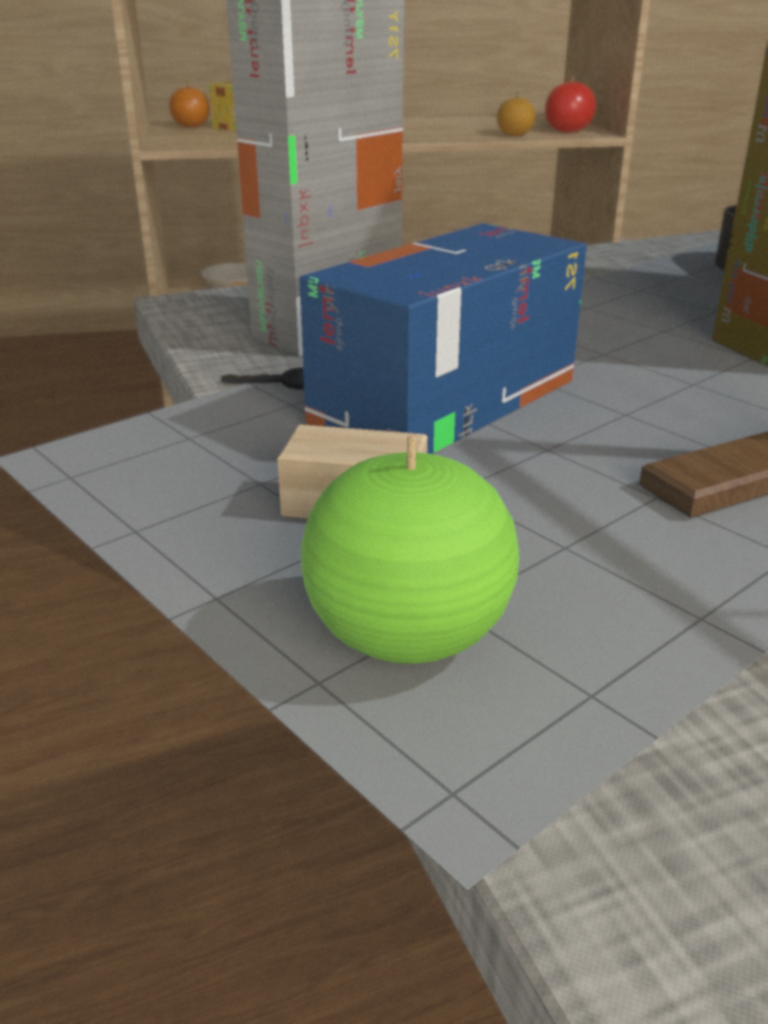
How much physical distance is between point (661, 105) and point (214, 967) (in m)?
3.048

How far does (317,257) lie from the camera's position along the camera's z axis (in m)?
0.494

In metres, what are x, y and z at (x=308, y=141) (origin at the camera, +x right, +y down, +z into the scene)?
(-0.038, -0.185, 0.462)

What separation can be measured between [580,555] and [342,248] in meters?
0.250

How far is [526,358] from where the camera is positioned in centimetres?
43.7

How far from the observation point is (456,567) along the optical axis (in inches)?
9.87

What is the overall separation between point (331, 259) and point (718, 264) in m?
0.313

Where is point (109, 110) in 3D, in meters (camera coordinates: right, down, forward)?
(-0.862, -1.260, 2.909)

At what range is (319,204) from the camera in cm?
48.2

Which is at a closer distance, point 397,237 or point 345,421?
point 345,421

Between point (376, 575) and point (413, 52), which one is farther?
point (413, 52)

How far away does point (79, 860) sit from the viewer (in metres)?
1.324

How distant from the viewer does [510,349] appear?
1.390 ft

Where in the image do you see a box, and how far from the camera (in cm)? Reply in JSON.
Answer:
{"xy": [441, 332], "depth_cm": 38.1}

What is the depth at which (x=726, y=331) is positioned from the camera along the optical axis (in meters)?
0.517

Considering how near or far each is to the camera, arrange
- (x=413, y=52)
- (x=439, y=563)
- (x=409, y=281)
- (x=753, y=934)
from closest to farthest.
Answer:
(x=753, y=934)
(x=439, y=563)
(x=409, y=281)
(x=413, y=52)

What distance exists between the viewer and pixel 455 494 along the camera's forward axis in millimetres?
258

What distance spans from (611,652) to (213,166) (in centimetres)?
306.0
